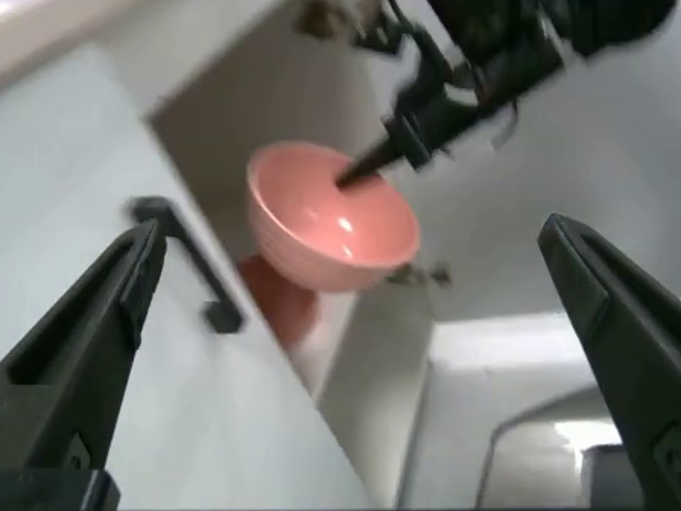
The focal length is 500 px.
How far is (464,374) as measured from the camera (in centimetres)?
90.5

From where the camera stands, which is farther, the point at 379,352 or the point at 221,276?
the point at 379,352

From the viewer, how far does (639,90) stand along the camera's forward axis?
0.577 metres

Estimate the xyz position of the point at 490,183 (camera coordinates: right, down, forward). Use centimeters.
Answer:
(19.7, -9.5, 66.6)

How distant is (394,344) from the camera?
2.758 feet

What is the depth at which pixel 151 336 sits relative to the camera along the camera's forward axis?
0.869ft

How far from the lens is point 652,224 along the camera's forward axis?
677 mm

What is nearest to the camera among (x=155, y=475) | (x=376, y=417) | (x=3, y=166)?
(x=3, y=166)

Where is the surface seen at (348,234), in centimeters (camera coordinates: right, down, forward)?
(0.7, -1.9, 46.0)

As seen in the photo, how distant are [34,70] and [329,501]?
0.385 meters

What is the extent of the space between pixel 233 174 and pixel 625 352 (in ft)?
2.286

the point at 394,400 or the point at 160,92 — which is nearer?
the point at 160,92

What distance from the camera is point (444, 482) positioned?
75.8 centimetres

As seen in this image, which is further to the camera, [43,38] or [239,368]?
[239,368]

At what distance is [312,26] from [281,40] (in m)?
0.051

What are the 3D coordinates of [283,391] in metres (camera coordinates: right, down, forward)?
(-0.044, 0.104, 0.377)

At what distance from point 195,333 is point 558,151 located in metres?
0.519

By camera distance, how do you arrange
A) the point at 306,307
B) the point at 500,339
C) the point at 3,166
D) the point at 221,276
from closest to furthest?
the point at 3,166 < the point at 221,276 < the point at 306,307 < the point at 500,339

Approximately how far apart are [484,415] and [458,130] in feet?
1.918

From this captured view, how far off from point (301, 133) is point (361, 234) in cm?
27.4

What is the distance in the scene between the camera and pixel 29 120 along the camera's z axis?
0.209 meters

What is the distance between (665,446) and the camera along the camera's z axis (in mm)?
87

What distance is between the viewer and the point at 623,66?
1.851 ft
